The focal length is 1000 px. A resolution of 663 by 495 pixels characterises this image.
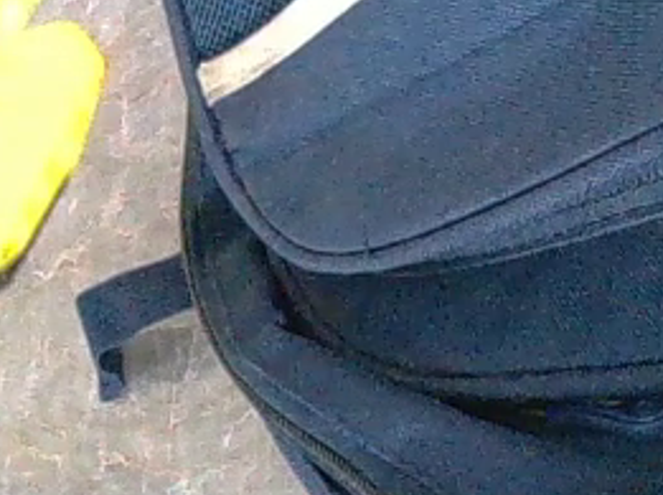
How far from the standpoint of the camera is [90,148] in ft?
1.442

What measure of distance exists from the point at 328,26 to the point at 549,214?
0.065m

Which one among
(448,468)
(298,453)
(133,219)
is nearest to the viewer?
(448,468)

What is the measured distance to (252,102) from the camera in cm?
22.7

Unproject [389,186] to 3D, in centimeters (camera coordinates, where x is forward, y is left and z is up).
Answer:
(19.6, -1.2, 1.2)

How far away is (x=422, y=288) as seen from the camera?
0.211 meters

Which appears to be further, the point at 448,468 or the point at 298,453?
the point at 298,453

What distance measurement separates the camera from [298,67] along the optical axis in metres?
0.215

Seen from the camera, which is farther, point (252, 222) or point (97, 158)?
point (97, 158)

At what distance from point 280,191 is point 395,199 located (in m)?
0.035

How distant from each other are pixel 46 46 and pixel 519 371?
156mm

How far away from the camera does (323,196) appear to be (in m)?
0.210

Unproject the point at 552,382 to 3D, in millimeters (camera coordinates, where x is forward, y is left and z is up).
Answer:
(183, -42, -25)

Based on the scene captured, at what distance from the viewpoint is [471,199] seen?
179 millimetres

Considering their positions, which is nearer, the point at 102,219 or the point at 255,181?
the point at 255,181

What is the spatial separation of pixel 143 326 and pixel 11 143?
0.309 ft

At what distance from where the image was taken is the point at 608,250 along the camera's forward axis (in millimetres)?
180

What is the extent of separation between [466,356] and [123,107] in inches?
10.39

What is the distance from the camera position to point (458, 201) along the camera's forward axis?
18.1 centimetres

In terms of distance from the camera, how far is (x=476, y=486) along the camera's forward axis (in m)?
0.179

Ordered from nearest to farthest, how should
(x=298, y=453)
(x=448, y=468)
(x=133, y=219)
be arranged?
(x=448, y=468), (x=298, y=453), (x=133, y=219)

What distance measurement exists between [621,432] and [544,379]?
1.8 centimetres

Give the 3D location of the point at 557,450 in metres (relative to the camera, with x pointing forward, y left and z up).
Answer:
(0.177, -0.041, -0.037)
